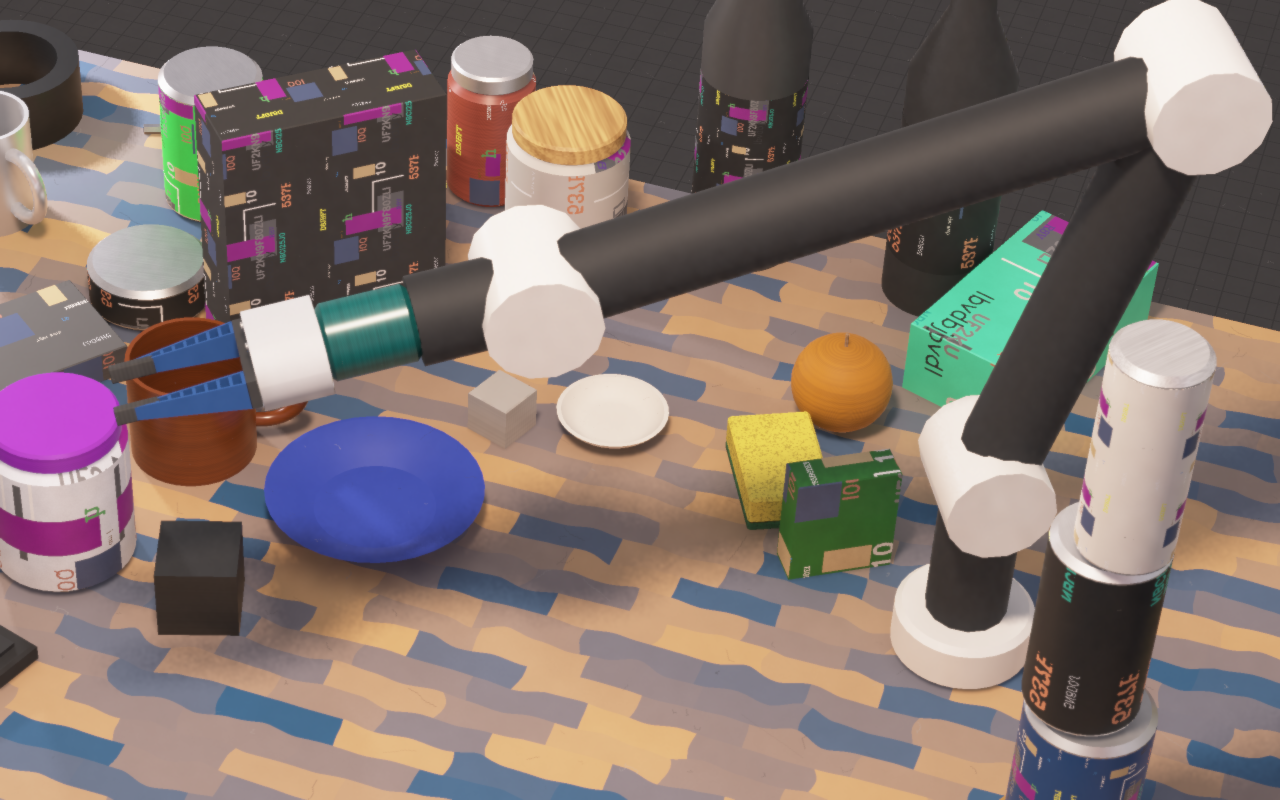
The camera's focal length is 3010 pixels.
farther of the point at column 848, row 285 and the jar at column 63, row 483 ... the point at column 848, row 285
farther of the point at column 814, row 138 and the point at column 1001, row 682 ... the point at column 814, row 138
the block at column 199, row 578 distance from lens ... 184cm
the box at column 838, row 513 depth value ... 191cm
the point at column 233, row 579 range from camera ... 184cm
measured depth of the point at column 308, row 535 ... 192cm
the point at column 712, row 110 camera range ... 211cm
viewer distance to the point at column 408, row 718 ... 182cm
